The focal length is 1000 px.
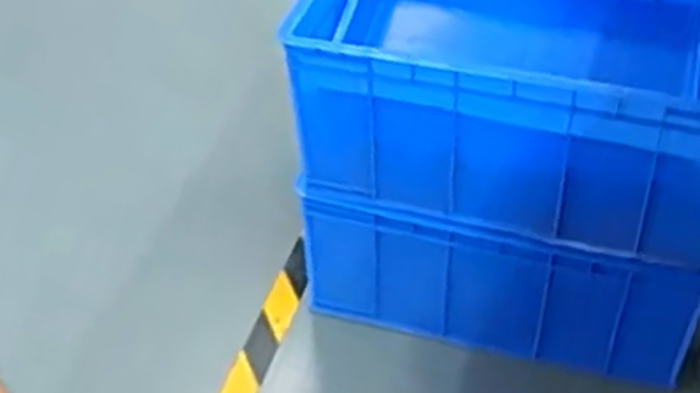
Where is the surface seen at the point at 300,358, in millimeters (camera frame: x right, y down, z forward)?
(-63, 211, 1315)

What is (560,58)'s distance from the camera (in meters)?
1.233

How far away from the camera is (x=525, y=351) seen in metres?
1.297

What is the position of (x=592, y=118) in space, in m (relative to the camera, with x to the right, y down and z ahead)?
(0.254, -0.082, 1.031)

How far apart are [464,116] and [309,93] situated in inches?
6.69

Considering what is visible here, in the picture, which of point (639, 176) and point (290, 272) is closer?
point (639, 176)

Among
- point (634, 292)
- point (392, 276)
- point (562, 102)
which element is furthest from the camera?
point (392, 276)

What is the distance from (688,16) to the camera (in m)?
1.189

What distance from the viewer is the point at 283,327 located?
4.469 feet

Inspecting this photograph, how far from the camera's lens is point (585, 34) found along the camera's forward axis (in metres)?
1.200

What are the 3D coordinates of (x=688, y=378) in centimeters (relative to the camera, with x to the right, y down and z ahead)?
(42.7, 23.0, 122.7)

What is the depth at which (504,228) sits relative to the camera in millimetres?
1154

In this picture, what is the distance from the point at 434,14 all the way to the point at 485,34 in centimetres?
6.9

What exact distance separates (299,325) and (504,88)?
0.484 metres

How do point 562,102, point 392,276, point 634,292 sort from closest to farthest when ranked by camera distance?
point 562,102 < point 634,292 < point 392,276

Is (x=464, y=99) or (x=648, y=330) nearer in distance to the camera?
(x=464, y=99)

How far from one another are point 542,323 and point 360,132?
34.8 centimetres

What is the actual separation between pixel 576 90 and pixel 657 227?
197 mm

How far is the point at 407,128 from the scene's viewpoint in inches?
43.97

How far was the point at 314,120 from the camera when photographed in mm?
1138

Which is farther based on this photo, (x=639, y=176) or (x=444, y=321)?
(x=444, y=321)

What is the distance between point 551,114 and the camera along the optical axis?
1044 millimetres

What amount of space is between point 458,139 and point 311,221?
246 mm
